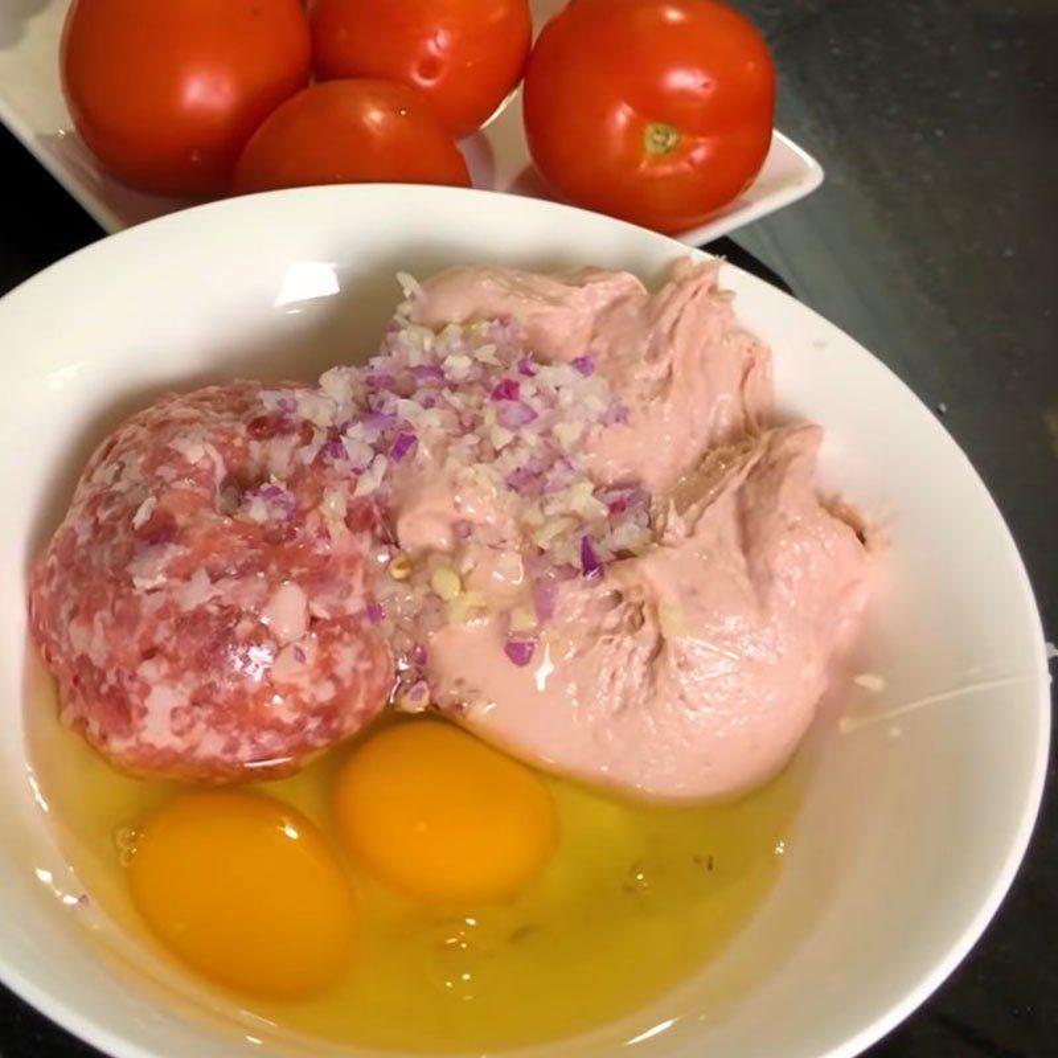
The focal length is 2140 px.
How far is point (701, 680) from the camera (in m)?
0.410
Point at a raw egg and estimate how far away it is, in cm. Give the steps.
Location: (246, 894)
Endpoints: (148, 823), (344, 966)
Size in the image = sqrt((344 - 148)**2 + (966 - 823)**2) = 243 px
Actual size ~ 4.6 cm
Depth = focal length * actual size / size in the image = 2140 * 4.6 / 243 = 40.5 cm
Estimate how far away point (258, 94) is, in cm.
50.2
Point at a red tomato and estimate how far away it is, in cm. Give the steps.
Location: (351, 139)
Endpoints: (247, 144), (451, 136)
Size in the image = sqrt((451 - 247)**2 + (144 - 136)**2) = 204 px
Actual size ~ 4.5 cm
Depth = focal length * actual size / size in the image = 2140 * 4.5 / 204 = 47.2 cm
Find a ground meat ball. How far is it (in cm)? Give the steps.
Location: (213, 593)
Endpoints: (213, 386), (213, 779)
Size in the image = 779 - 386 = 393 px
Actual size ~ 7.4 cm
Depth = focal length * actual size / size in the image = 2140 * 7.4 / 393 = 40.3 cm
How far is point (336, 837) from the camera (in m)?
0.423
